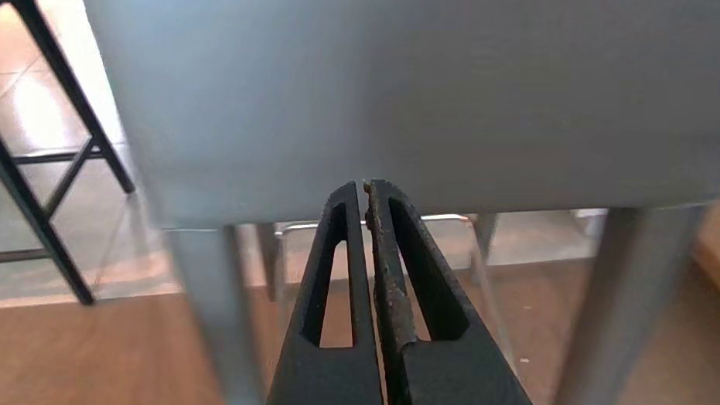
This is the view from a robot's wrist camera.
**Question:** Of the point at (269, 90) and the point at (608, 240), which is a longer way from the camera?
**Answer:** point at (608, 240)

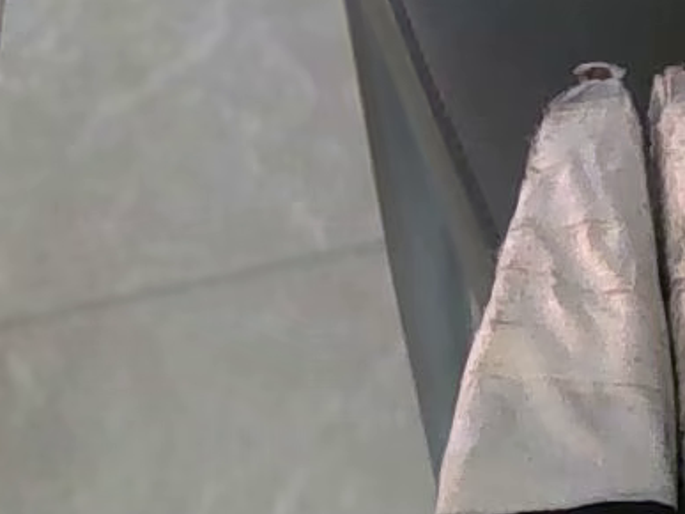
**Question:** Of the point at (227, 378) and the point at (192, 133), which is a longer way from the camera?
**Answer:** point at (192, 133)

